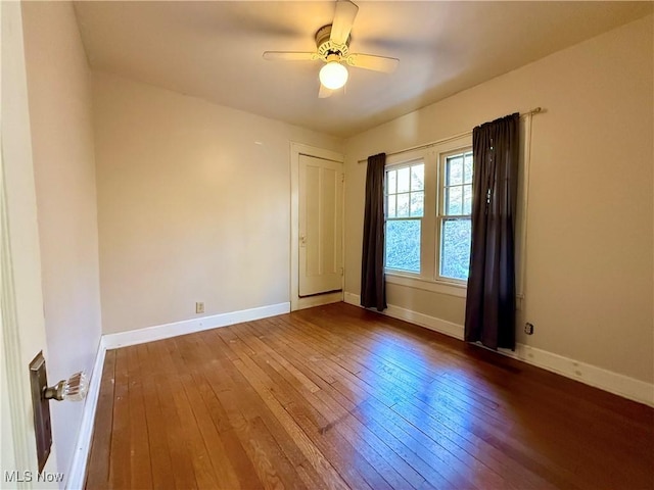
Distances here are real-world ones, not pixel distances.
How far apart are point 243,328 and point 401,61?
10.2 ft

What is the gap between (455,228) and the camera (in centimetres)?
299

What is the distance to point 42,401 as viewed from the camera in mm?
471

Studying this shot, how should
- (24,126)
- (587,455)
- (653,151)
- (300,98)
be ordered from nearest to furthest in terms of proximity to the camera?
(24,126)
(587,455)
(653,151)
(300,98)

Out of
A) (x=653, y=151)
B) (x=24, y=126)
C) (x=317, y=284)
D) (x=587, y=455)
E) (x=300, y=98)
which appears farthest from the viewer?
(x=317, y=284)

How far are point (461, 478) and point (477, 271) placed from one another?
5.80ft

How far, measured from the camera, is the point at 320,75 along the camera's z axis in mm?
2018

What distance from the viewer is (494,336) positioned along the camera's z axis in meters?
2.51

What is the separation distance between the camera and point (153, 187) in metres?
2.79

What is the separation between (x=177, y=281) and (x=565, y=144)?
12.3ft

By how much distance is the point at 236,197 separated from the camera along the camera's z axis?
3.34 m

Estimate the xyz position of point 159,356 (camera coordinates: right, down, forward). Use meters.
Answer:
(-1.50, 1.00, 2.49)

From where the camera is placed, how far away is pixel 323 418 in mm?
1707

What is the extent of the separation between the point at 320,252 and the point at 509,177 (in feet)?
8.37

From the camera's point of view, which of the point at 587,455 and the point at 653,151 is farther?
the point at 653,151

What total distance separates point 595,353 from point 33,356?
3.04 meters

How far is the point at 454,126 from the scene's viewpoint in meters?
2.93

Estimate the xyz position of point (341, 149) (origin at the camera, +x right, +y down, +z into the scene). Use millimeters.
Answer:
(231, -1490, 4332)

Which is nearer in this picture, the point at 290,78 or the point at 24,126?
the point at 24,126

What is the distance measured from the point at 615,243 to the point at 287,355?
2.69 meters

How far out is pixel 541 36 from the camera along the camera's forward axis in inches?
79.6

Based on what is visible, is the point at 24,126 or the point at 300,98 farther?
the point at 300,98

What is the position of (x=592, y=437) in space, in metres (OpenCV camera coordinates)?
(1.49, 1.08, 1.56)
